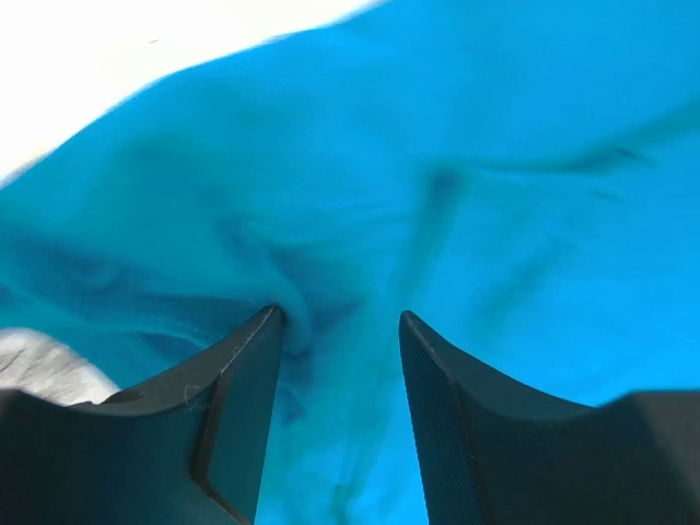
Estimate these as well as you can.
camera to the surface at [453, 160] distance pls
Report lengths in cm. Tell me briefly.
The range from the camera to the surface at [453, 160] is 16.2 centimeters.

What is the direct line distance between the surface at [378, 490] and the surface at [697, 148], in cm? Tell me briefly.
The distance of the surface at [378, 490] from the surface at [697, 148] is about 21.0 centimeters.

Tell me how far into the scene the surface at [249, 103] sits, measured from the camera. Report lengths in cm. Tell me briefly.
In this image, the depth of the surface at [249, 103] is roughly 13.8 centimeters.

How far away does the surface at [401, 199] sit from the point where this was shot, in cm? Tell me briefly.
In camera coordinates, the surface at [401, 199] has a depth of 16.1 centimeters.

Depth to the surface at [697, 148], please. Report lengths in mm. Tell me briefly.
The z-distance from the camera to the surface at [697, 148] is 183 millimeters.

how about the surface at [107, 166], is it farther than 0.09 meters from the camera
yes

